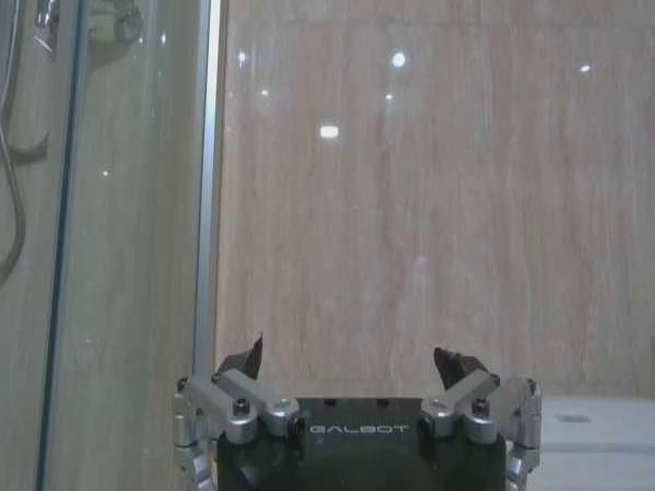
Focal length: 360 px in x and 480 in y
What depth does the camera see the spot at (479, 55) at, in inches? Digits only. 30.6
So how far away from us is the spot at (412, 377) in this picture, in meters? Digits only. 0.691
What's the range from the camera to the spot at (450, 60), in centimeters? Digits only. 77.8
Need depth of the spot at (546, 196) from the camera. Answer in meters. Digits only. 0.732
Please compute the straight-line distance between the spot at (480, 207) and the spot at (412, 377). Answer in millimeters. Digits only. 300
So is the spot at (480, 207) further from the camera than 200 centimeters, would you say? No.
